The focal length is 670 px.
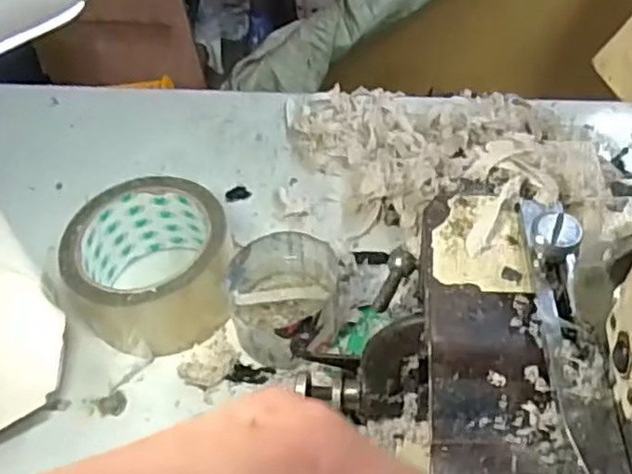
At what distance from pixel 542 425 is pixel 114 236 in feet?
1.016

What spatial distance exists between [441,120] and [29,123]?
34.3cm

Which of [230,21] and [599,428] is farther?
[230,21]

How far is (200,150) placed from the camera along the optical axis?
55.3 cm

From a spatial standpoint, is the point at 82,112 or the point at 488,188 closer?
the point at 488,188

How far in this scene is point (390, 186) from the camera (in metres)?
0.476

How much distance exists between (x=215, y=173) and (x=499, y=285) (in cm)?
30.9

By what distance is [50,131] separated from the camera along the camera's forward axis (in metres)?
0.577

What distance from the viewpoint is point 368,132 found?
53.1 centimetres

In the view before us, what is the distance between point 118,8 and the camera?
5.089ft

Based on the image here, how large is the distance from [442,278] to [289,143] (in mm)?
288

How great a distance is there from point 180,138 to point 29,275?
19.0 centimetres

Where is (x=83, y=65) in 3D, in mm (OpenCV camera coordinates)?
(-541, -400, 1605)

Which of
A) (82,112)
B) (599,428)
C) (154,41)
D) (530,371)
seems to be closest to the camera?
(599,428)

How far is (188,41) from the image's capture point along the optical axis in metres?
1.629

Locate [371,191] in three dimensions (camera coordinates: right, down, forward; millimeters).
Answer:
(39, -32, 476)

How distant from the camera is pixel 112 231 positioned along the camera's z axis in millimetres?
450

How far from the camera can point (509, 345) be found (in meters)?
0.260

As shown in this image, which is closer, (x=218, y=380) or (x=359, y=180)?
(x=218, y=380)

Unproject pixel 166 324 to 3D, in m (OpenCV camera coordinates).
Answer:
(-0.093, 0.054, 0.426)

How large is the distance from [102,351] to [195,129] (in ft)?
0.723

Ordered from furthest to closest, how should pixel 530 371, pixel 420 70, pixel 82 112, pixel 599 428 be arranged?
pixel 420 70 > pixel 82 112 > pixel 530 371 > pixel 599 428

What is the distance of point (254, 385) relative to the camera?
0.414 metres
